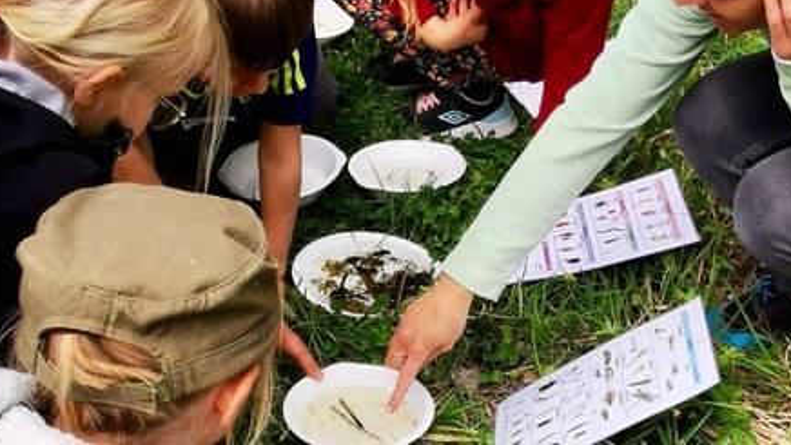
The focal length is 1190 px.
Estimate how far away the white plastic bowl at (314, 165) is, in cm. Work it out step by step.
Edges: (224, 161), (340, 173)
True size ≈ 25.1 cm
Size in the image = √((340 − 224)² + (173 − 161)²) = 117 px
Distance from the camera = focal length × true size / size in the image = 1190 × 25.1 / 117 = 255.3 cm
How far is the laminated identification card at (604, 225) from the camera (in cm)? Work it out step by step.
Edges: (509, 282), (695, 225)
True size ≈ 37.6 cm
Size in the image = √((695 − 509)² + (282 − 225)²) = 195 px
Distance from the camera = focal length × true size / size in the image = 1190 × 37.6 / 195 = 229.5 cm
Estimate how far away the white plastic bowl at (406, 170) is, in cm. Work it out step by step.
Edges: (346, 166), (467, 166)
True size ≈ 27.0 cm
Size in the image = 467 − 346 = 121 px
Distance from the camera = focal length × true size / size in the image = 1190 × 27.0 / 121 = 265.5 cm
